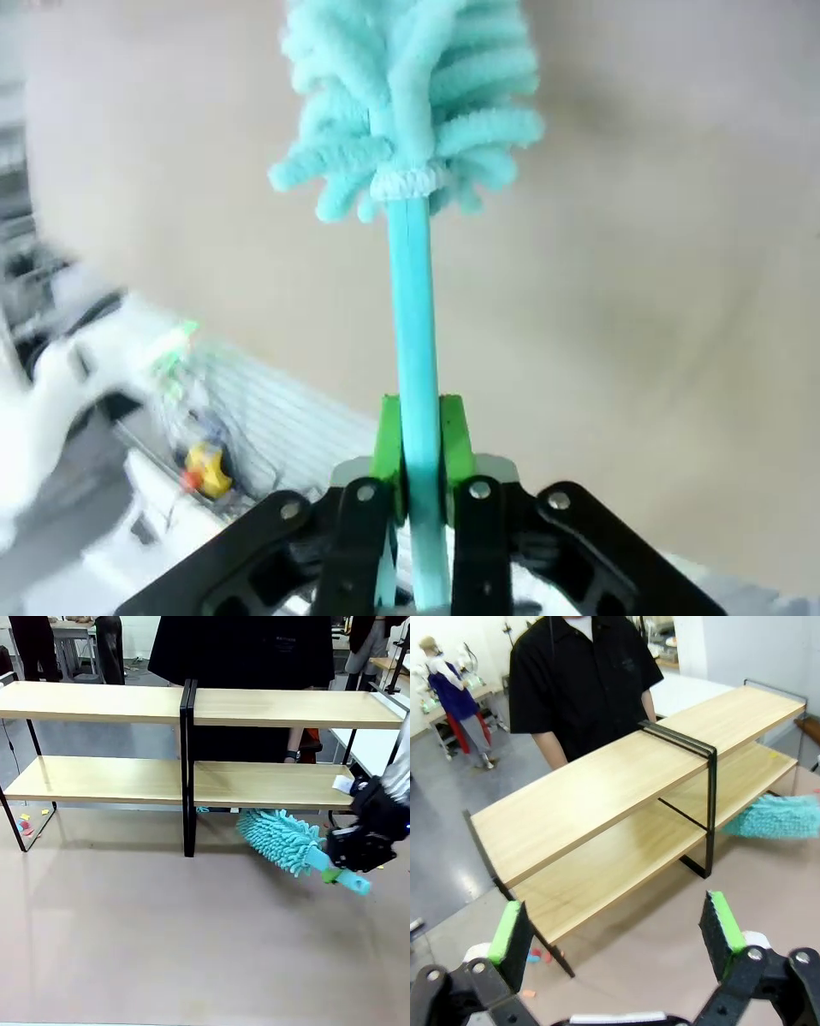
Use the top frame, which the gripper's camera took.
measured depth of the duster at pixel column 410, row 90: 9cm
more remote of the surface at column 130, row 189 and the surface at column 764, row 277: the surface at column 130, row 189
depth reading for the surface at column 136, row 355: 66cm
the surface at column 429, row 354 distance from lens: 11cm
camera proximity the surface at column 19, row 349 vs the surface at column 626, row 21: the surface at column 626, row 21
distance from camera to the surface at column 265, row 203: 35cm
